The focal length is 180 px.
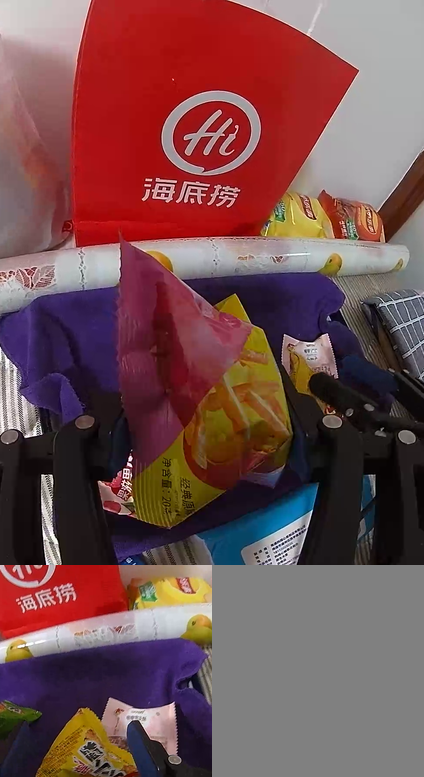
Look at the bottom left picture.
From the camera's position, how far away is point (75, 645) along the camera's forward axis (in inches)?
8.86

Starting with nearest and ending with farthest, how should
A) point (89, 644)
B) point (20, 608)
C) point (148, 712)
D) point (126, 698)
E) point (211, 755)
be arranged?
point (211, 755) → point (148, 712) → point (126, 698) → point (89, 644) → point (20, 608)

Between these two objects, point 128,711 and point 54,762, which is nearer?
point 54,762

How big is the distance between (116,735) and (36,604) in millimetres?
211

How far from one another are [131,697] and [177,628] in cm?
9.9

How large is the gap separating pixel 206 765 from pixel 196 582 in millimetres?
283

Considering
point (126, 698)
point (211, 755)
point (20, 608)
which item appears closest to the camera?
point (211, 755)

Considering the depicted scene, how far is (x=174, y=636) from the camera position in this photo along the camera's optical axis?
0.208m

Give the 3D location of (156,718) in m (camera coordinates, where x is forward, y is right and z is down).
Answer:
(0.162, 0.048, 0.043)

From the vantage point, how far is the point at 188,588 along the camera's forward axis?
0.852ft

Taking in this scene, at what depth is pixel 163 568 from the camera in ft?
1.019

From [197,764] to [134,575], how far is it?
0.329 metres

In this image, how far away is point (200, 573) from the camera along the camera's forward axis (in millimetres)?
307

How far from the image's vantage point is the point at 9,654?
237 mm

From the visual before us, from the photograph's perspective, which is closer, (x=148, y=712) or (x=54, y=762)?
(x=54, y=762)

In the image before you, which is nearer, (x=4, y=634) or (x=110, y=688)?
(x=110, y=688)

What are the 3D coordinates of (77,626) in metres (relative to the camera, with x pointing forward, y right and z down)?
(0.223, -0.035, -0.055)

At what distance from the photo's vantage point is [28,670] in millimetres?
240

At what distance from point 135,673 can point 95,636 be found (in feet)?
0.215

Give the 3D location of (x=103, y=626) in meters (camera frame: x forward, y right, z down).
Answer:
(0.217, -0.002, -0.054)

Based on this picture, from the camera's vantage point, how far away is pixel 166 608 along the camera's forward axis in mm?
212

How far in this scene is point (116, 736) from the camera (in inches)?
6.42

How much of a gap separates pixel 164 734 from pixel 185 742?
0.023m
